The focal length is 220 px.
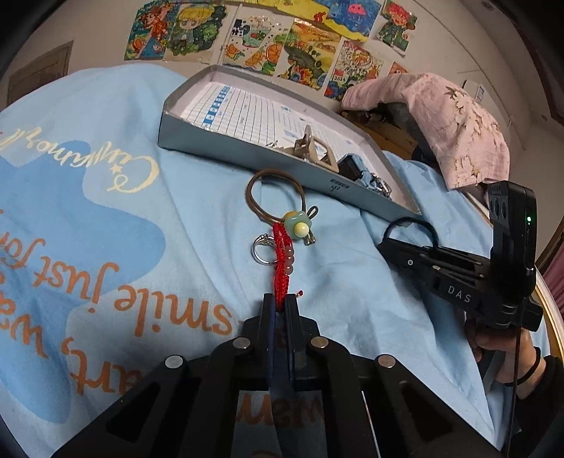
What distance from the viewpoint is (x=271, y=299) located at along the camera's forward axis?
0.11m

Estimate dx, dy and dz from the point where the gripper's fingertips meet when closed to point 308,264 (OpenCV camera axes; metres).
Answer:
(0.020, -0.022, 0.017)

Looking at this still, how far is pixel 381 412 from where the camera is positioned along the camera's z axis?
4.5 cm

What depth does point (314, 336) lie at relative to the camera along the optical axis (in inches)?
3.23

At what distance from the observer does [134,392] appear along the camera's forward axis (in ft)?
0.14

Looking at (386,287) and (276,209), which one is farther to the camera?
(276,209)

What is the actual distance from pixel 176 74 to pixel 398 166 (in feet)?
1.44

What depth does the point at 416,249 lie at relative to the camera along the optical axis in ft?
0.55

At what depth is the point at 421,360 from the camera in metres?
0.10

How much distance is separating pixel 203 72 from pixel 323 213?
0.28 meters

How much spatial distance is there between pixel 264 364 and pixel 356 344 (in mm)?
65

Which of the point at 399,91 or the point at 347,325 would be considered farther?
the point at 399,91

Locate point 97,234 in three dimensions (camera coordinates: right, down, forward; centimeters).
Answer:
(-10.1, -0.6, 8.9)

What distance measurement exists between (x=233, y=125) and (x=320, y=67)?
985 mm

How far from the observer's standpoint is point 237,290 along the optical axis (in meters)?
0.11

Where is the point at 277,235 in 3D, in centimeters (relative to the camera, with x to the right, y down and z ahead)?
(-0.1, -0.7, 14.8)

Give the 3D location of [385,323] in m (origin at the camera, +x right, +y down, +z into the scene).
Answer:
(0.066, 0.048, 0.117)

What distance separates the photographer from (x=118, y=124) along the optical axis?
0.438ft

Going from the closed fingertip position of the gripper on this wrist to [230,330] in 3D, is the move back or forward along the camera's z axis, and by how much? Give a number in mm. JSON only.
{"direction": "back", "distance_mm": 40}

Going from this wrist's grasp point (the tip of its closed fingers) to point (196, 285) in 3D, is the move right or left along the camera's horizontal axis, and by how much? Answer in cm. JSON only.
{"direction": "left", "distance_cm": 4.0}

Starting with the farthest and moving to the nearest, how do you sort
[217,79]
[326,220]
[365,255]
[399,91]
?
[399,91]
[217,79]
[326,220]
[365,255]

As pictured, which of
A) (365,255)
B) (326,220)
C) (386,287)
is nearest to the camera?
(386,287)

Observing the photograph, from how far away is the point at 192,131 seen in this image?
15.2 centimetres

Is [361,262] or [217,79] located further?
[217,79]

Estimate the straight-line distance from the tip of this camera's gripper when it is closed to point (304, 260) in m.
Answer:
0.04

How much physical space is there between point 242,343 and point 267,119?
28.3 centimetres
